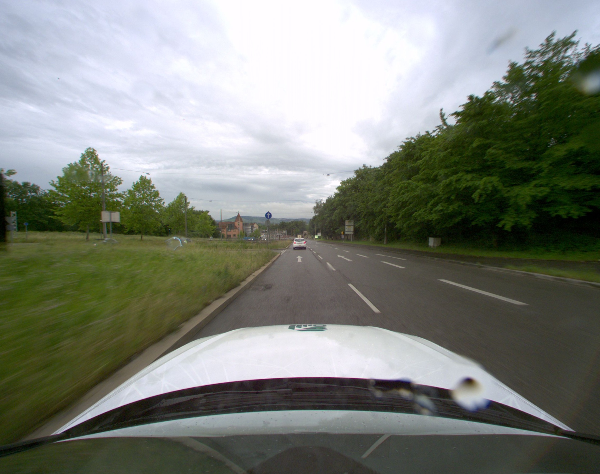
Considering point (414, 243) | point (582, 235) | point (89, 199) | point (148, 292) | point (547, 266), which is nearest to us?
point (148, 292)

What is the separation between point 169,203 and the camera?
60.7 meters

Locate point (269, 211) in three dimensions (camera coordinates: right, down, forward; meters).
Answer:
(-2.67, -2.16, 20.24)

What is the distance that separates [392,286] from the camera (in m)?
6.81

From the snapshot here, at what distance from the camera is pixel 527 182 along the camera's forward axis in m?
12.9

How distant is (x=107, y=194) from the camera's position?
35391 millimetres

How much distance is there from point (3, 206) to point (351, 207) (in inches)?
1889

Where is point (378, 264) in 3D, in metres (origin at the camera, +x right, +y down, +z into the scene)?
(4.23, 1.44, 12.35)

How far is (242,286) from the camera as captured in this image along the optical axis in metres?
6.72

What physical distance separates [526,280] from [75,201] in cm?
4807

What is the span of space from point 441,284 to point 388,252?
13511mm

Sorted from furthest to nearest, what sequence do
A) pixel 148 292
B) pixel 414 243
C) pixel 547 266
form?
pixel 414 243, pixel 547 266, pixel 148 292

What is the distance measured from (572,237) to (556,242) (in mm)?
691

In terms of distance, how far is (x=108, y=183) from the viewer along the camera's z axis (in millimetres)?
37826

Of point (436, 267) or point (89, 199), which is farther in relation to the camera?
point (89, 199)

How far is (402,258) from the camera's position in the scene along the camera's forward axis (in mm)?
14970

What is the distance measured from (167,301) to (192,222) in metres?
65.9

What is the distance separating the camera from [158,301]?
12.3 feet

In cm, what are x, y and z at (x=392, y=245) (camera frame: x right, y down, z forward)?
(1120, 100, 2788)

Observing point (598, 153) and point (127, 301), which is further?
point (598, 153)

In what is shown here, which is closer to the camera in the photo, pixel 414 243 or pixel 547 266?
pixel 547 266

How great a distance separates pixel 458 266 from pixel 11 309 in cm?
1371

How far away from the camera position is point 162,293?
447cm
